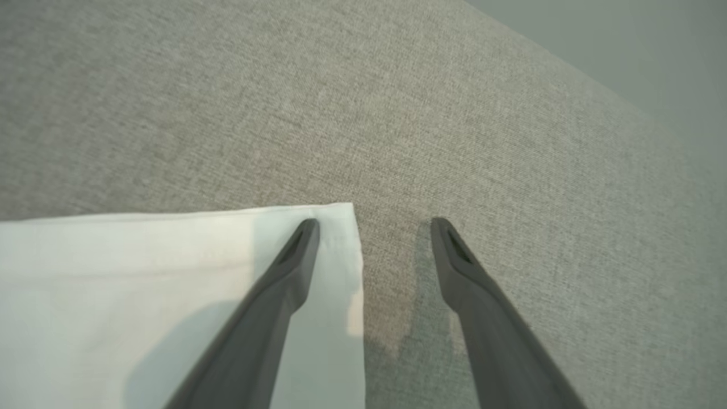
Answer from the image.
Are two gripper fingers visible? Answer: Yes, two are visible.
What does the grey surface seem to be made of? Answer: It seems to be made of woven fabric.
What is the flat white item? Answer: It looks like a piece of cloth with a hemmed or folded edge.
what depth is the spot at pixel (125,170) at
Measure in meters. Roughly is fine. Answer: 0.09
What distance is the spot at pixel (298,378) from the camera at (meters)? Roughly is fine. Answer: 0.09
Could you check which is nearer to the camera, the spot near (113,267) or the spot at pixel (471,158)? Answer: spot near (113,267)
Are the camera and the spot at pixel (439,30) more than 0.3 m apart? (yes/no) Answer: no
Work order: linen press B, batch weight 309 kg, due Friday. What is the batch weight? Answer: 309 kg
